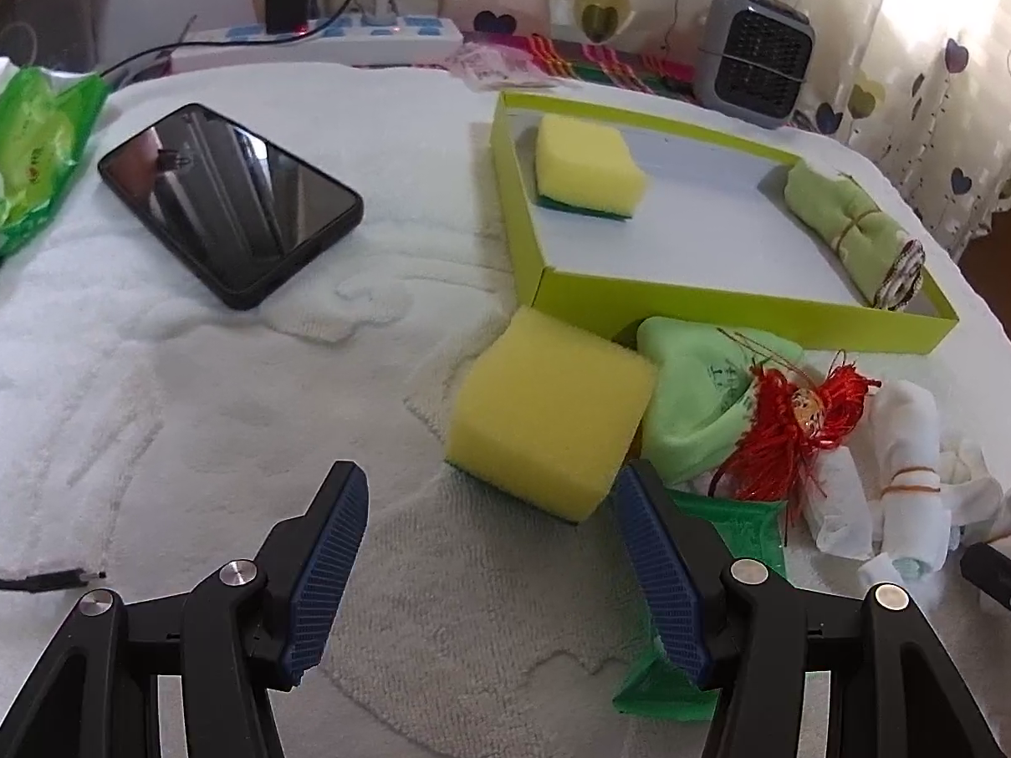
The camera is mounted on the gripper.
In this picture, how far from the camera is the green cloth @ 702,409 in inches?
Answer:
6.1 inches.
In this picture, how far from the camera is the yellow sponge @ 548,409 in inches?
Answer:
5.5 inches.
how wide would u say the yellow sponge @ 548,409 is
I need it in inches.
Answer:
1.9 inches.
